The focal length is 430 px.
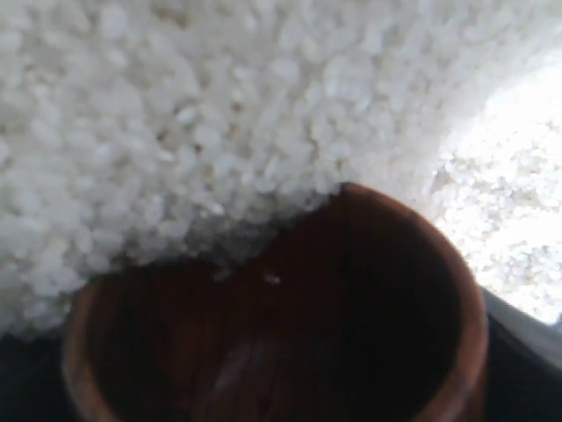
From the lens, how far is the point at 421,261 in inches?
3.56

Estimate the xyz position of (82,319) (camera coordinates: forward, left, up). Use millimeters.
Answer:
(77, 35, -22)

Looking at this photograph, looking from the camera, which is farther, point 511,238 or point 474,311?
point 511,238

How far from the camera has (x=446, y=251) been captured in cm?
8.5

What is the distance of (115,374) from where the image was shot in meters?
0.083

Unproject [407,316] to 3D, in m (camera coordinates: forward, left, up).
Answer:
(0.098, -0.029, -0.028)

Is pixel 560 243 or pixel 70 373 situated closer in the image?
pixel 70 373

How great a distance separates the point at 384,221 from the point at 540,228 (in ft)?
0.241

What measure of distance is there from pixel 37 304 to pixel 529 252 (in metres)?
0.141

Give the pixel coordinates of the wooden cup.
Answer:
(299, 316)

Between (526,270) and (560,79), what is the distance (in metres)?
0.067

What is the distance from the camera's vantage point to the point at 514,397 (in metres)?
0.075

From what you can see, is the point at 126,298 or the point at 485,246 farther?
the point at 485,246

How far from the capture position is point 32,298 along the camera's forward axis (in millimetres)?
78

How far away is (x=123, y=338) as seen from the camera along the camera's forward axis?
3.42 inches

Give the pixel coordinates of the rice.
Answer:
[176,106]

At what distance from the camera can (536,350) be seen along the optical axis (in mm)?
70

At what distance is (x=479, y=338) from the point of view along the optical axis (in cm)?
7.0

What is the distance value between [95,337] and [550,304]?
146 millimetres
